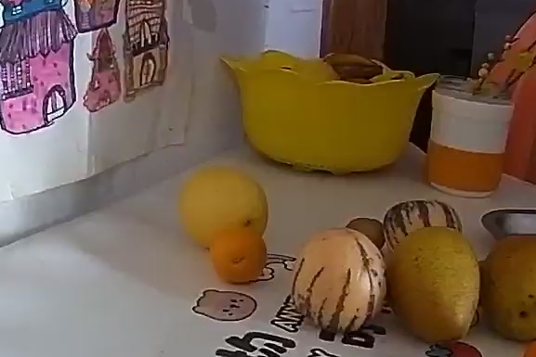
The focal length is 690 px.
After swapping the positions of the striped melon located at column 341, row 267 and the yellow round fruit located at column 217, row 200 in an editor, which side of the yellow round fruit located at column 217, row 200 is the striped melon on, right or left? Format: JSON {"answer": "left"}
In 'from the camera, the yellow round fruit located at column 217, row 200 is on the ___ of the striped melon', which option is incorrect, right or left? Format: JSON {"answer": "right"}
